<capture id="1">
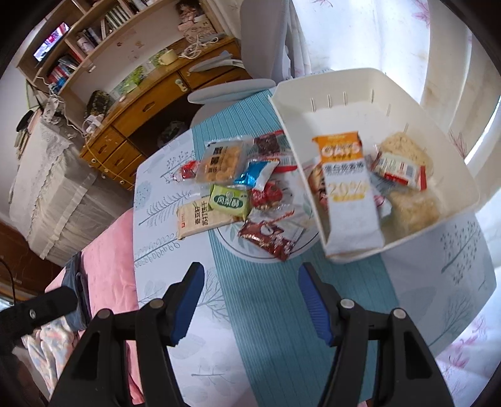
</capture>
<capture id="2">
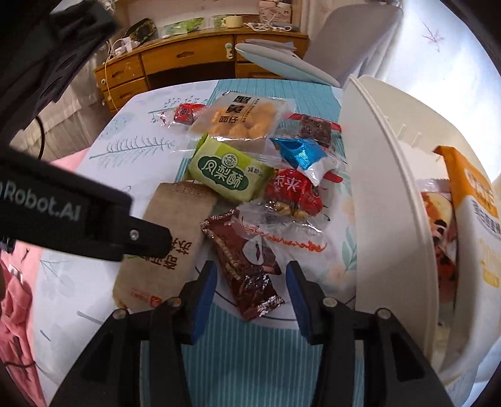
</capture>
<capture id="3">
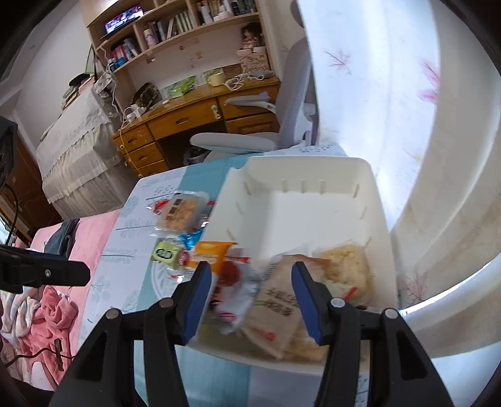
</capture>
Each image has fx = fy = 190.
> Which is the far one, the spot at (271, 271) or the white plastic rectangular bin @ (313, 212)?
the white plastic rectangular bin @ (313, 212)
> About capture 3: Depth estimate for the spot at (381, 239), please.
210 millimeters
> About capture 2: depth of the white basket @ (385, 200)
104 millimeters
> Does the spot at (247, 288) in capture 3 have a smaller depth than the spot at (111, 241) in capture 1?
yes
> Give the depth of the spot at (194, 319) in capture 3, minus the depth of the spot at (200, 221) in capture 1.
-245 millimeters
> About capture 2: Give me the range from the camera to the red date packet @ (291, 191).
136 millimeters
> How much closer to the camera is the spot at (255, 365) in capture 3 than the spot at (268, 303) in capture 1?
101 millimeters
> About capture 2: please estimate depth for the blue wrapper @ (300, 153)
139 millimeters
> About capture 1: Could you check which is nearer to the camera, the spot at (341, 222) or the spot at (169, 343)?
the spot at (169, 343)
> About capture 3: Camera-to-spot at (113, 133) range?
1107 millimeters
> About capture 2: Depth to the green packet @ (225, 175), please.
146 millimeters
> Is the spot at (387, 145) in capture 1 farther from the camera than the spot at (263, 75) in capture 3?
no
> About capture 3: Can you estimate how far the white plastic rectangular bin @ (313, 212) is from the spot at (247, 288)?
199 millimeters
